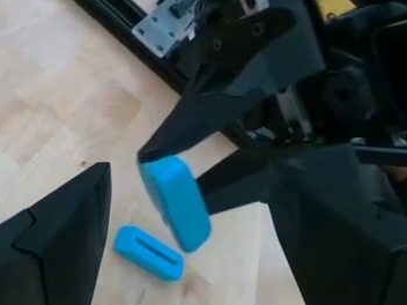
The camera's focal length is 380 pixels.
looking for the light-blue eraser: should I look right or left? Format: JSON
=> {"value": "left"}
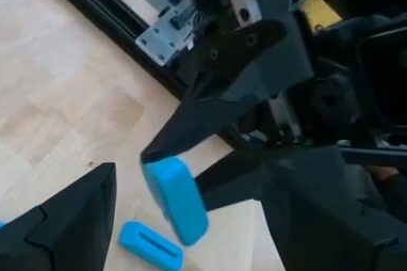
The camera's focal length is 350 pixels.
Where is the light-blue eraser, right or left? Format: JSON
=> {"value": "left"}
